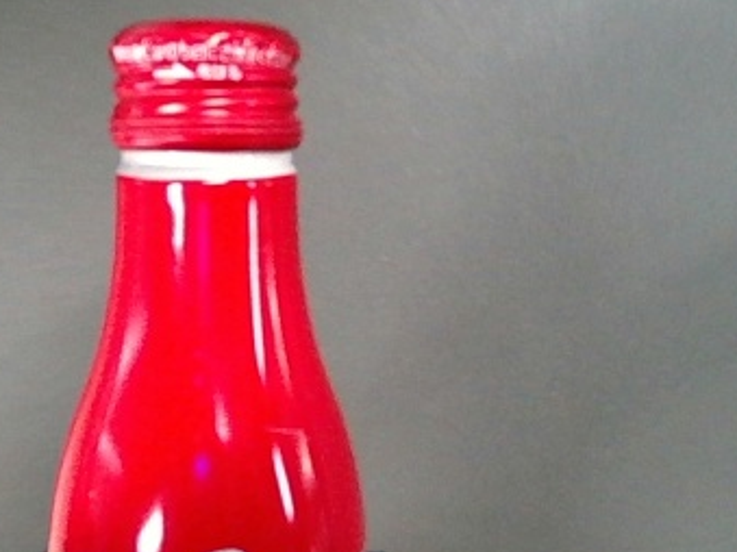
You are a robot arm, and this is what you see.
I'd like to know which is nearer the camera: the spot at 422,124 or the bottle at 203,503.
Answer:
bottle at 203,503
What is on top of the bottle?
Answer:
A ridged screw cap is on top of the bottle.
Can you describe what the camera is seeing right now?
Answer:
The upper part of a shiny red bottle with a ridged screw cap stands on the left side of the view. Behind it is a plain grey background, and the right side is empty.
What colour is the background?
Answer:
Plain grey
